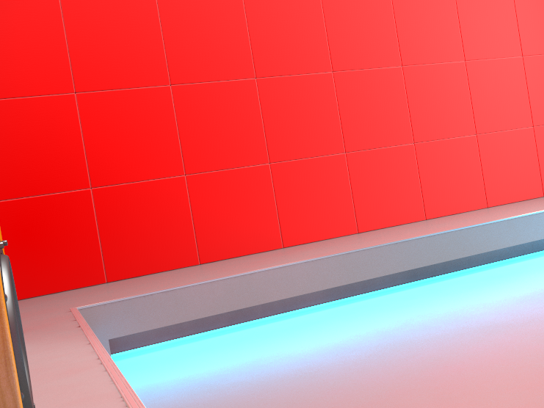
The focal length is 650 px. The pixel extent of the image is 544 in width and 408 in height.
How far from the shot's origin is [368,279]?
3080mm

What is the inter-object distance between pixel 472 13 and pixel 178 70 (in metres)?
2.08

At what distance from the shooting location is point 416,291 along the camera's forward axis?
3102 millimetres

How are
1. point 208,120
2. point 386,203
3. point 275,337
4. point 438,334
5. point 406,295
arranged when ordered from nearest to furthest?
1. point 438,334
2. point 275,337
3. point 406,295
4. point 208,120
5. point 386,203

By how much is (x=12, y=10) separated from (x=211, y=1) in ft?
3.41

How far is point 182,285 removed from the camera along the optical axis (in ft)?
9.09

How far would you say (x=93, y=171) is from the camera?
3442 millimetres

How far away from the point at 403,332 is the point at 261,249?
59.3 inches

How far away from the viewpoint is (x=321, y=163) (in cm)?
390

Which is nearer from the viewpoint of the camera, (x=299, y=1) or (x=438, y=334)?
(x=438, y=334)

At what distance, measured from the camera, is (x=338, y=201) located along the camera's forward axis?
393 centimetres

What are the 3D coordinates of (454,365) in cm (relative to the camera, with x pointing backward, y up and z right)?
(-186, -47, 53)

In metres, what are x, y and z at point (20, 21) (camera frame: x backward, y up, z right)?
(-3.35, 0.92, -1.27)

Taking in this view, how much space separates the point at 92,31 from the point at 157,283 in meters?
1.41

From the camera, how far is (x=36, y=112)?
11.0ft

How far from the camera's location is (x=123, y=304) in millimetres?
2684

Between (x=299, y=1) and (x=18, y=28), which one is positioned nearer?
(x=18, y=28)

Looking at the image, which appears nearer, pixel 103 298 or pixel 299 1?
pixel 103 298

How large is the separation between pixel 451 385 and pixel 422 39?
2976 mm

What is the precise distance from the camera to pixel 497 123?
4372 mm

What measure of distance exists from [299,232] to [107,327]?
4.83ft

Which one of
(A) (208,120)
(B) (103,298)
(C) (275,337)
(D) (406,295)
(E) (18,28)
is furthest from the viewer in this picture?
(A) (208,120)

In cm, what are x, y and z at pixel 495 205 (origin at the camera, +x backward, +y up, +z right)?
(-434, -1, 152)
